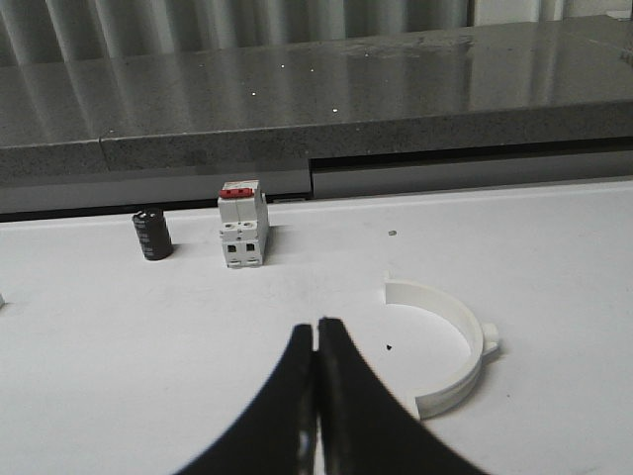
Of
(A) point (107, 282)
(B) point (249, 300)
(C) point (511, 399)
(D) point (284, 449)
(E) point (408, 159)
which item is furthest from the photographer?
(E) point (408, 159)

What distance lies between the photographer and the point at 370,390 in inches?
3.24

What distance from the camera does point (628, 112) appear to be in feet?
1.676

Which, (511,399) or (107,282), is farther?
(107,282)

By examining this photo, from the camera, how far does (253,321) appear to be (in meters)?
0.401

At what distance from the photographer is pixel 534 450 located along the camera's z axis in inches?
11.02

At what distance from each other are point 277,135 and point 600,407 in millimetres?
378

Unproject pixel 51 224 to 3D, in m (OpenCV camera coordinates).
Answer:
(-0.318, -0.002, 0.597)

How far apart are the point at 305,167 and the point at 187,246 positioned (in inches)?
6.26

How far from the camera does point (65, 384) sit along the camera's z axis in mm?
360

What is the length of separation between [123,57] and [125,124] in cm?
50.6

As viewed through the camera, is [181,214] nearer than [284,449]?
No

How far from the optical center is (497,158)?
1.836 ft

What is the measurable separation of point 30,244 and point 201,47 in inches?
24.44

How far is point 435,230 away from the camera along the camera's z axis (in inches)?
19.74

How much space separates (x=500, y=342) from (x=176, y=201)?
399 millimetres

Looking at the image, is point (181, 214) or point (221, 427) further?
point (181, 214)

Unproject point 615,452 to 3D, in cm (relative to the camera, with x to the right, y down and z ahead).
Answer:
(16.9, 12.7, 27.4)

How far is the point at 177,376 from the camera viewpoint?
35.6 centimetres

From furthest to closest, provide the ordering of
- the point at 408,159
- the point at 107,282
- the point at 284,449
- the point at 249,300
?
the point at 408,159, the point at 107,282, the point at 249,300, the point at 284,449

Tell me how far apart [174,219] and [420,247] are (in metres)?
0.290

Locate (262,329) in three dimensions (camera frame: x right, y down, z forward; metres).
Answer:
(-0.041, 0.083, 0.392)

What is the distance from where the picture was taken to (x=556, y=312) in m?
0.379
